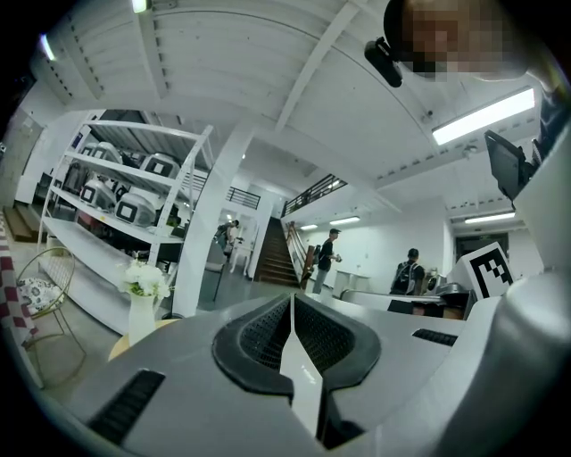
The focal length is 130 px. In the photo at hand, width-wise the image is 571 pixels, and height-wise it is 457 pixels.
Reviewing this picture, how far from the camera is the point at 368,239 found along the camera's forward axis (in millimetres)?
3361

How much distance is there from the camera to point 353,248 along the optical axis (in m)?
3.745

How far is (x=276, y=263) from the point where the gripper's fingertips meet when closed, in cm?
407.2

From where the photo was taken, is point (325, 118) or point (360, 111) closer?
point (360, 111)

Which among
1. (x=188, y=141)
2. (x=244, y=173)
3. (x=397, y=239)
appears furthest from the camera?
(x=244, y=173)

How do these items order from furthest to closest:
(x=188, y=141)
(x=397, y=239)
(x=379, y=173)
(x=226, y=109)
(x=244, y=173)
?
1. (x=244, y=173)
2. (x=397, y=239)
3. (x=379, y=173)
4. (x=226, y=109)
5. (x=188, y=141)

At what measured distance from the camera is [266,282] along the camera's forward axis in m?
3.289

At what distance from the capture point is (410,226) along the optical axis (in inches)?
93.38

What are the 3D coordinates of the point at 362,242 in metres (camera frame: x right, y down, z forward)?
(2.097, 0.415, 3.530)

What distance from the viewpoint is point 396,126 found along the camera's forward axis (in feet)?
3.707

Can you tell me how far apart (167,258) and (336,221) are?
13.132ft

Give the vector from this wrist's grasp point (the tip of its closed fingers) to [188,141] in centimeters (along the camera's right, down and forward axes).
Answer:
(-84.2, -77.5, 75.0)

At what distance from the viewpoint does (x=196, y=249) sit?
1178mm

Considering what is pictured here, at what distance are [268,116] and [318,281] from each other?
305.2cm

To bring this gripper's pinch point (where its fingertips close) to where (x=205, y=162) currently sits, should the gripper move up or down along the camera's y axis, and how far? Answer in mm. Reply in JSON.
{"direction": "up", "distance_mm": 734}

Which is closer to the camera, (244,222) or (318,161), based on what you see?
(318,161)

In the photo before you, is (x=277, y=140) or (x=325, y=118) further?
(x=277, y=140)

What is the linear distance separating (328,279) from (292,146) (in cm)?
409.0

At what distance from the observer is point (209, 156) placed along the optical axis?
1.155 m

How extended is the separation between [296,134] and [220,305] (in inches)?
100.69

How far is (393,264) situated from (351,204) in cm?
176.4

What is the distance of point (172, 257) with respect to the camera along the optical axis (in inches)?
50.61

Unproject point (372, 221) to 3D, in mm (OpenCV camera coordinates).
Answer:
(2326, -164, 3392)

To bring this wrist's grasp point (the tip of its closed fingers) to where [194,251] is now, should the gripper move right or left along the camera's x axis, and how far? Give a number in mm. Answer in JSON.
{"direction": "left", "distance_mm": 934}

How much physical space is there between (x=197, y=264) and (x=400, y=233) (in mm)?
3771

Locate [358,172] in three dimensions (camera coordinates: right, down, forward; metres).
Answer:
(1.200, -0.951, 2.084)

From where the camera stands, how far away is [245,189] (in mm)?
6817
